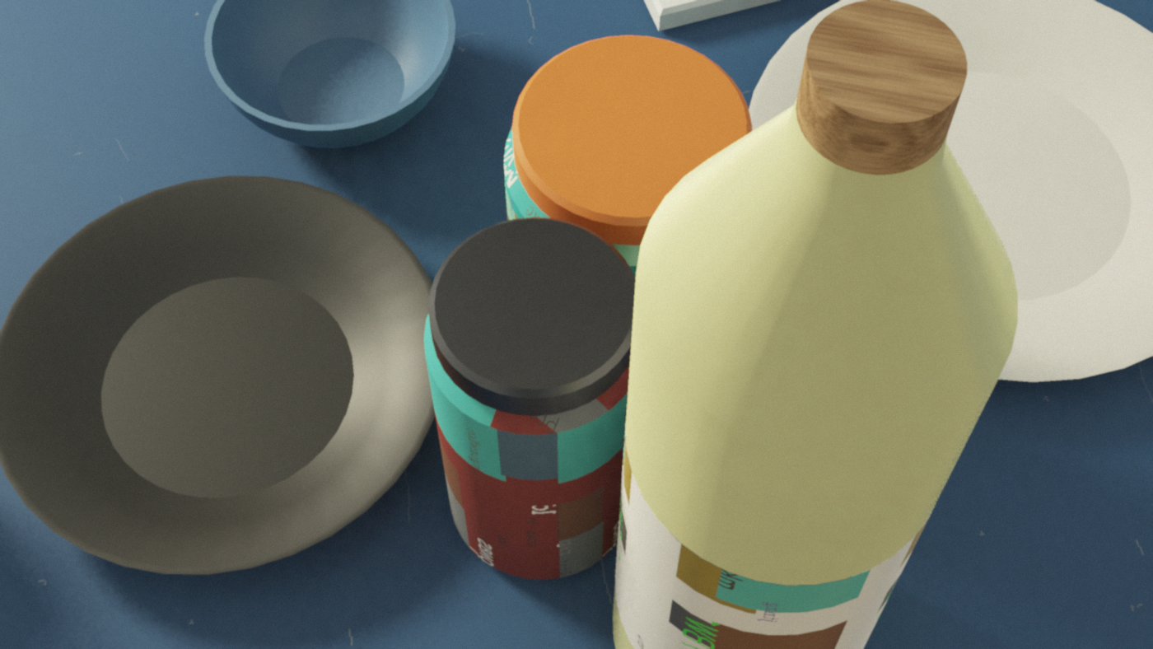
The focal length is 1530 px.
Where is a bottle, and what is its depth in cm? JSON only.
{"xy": [809, 352], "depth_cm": 31.8}
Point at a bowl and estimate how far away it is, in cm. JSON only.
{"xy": [329, 64], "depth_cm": 68.1}
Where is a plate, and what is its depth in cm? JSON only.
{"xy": [215, 375], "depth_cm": 60.0}
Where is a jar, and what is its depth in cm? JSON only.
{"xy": [533, 392], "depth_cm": 44.0}
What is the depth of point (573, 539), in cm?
52.9
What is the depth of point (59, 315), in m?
0.601
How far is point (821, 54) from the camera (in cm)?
28.6
